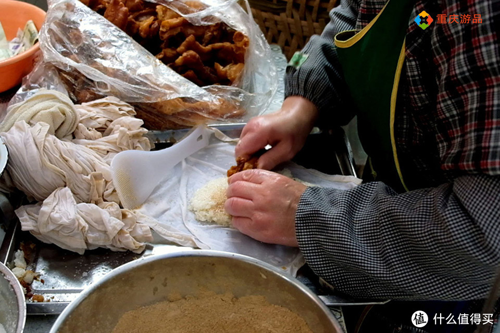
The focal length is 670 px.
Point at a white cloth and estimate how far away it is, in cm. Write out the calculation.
Location: (219, 235)
Edges: (153, 193), (358, 183)
Span in pixels = √((358 − 153)² + (193 − 183)²) = 205 px
Physical span ≈ 30.6 cm
Distance from the camera = focal length × physical span ÷ span in pixels = 670 × 30.6 ÷ 205 = 100.0 cm
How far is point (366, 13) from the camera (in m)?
0.971
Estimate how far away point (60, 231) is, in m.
0.896
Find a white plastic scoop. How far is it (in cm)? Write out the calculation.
Location: (151, 167)
Edges: (116, 190), (210, 130)
Span in pixels = √((210 − 116)² + (190 − 130)²) = 112 px
Physical span ≈ 16.6 cm
Distance from the camera = focal length × physical span ÷ span in pixels = 670 × 16.6 ÷ 112 = 99.3 cm
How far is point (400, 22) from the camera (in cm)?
89.4
